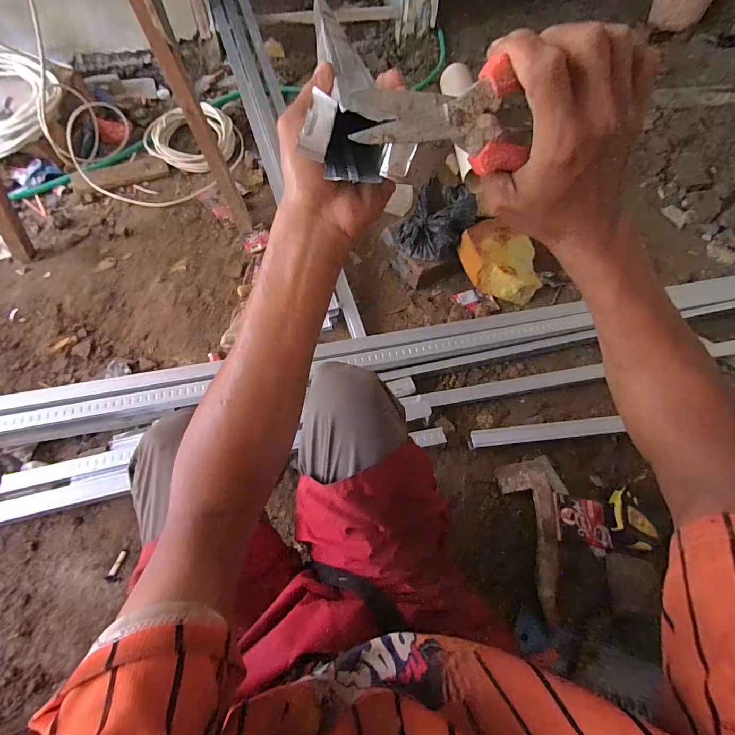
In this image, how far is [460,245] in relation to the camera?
40.41 inches

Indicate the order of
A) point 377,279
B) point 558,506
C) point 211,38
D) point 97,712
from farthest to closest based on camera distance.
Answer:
point 211,38 → point 377,279 → point 558,506 → point 97,712

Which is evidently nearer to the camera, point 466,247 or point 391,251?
point 466,247

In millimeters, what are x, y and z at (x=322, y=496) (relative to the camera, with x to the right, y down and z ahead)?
(-52, 149, 450)

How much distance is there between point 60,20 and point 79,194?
659 mm

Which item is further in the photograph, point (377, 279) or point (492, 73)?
point (377, 279)

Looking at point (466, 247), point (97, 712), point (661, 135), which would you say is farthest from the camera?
point (661, 135)

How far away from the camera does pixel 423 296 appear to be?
1058 mm

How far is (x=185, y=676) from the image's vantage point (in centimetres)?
19.7

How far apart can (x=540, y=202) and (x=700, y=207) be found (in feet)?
4.407

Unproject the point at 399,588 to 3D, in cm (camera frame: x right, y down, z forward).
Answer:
(3.7, 25.1, 44.4)

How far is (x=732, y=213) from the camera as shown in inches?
45.39

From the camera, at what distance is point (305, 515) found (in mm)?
486

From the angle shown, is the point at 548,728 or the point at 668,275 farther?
the point at 668,275

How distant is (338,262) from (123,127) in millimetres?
1607

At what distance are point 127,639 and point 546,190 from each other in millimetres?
347

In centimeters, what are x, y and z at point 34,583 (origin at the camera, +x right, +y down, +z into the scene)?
(-60.1, 39.0, 70.3)

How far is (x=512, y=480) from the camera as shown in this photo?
782 millimetres

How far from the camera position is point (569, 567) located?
714 mm

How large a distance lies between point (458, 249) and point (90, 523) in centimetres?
104.4

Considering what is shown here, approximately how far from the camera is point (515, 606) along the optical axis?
701 millimetres

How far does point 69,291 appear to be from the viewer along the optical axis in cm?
106.0

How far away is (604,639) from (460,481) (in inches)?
13.36
